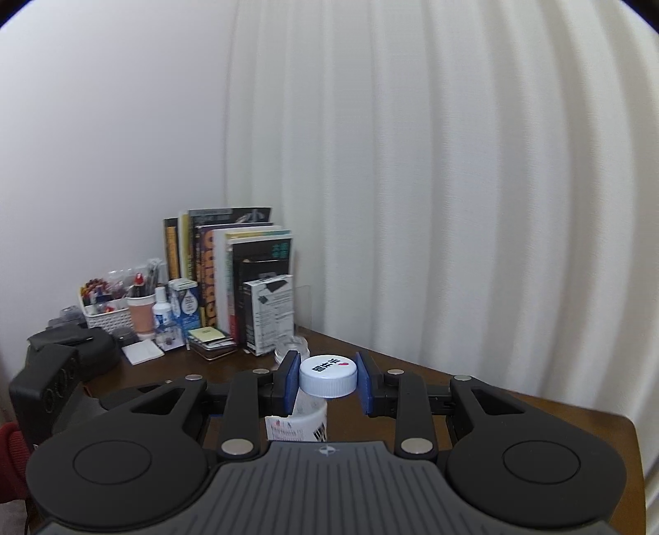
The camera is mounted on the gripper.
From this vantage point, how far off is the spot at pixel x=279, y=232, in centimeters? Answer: About 67.1cm.
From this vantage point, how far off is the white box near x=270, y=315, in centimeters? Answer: About 59.0cm.
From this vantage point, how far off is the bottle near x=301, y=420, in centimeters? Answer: About 24.5cm.
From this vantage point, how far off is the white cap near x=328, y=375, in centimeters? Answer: About 11.2cm.
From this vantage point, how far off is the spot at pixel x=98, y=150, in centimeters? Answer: About 61.9cm.
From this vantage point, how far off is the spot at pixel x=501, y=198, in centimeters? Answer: About 43.6cm.
